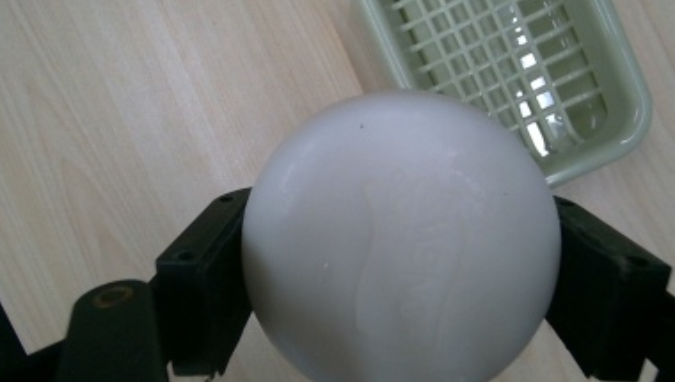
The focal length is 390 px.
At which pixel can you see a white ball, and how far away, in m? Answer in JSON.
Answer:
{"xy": [400, 240], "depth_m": 0.068}

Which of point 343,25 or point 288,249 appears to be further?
point 343,25

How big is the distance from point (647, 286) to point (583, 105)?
12.1 centimetres

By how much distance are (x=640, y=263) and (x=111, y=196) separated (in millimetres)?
217

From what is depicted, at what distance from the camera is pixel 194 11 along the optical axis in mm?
188

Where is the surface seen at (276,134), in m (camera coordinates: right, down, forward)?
(-0.030, -0.028, 0.190)

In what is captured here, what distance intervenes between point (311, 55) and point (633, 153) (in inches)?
6.20

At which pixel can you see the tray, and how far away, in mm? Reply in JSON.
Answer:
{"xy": [615, 137], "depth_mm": 144}

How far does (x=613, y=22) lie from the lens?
5.49 inches

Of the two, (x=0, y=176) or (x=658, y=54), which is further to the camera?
(x=0, y=176)

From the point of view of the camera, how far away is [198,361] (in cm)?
7.2

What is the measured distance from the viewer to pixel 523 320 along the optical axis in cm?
7.2

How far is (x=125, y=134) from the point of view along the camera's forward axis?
7.78 inches

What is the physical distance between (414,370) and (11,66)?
24.2 cm

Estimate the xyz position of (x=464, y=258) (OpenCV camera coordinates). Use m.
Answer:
(0.022, 0.012, 0.068)

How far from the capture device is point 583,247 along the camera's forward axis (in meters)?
0.073

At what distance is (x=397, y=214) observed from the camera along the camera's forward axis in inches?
2.67

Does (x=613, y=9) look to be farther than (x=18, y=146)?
No

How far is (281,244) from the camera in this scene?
0.238 ft
